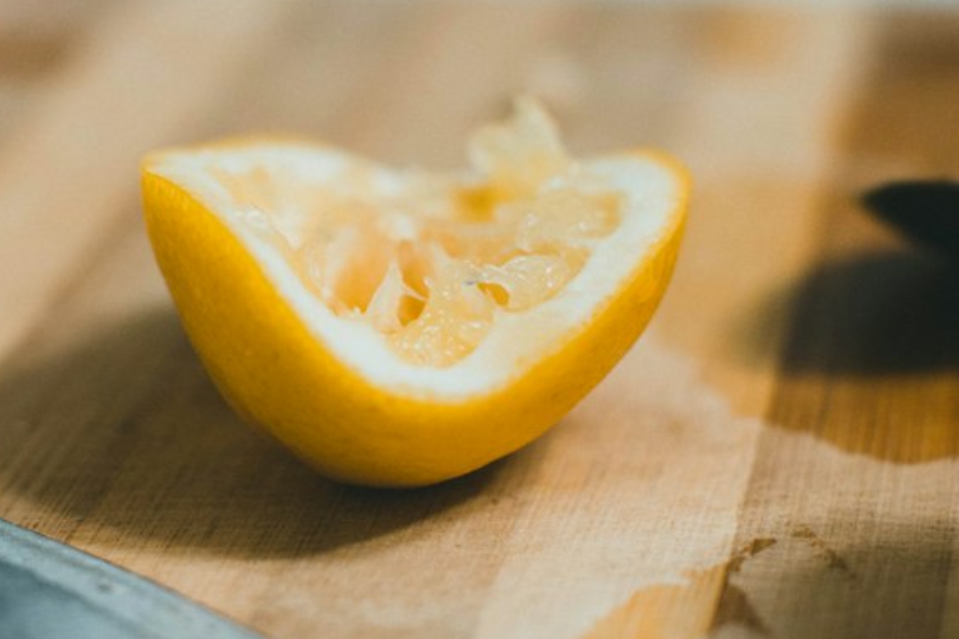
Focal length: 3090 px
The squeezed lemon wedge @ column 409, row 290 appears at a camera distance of 37.4 centimeters.
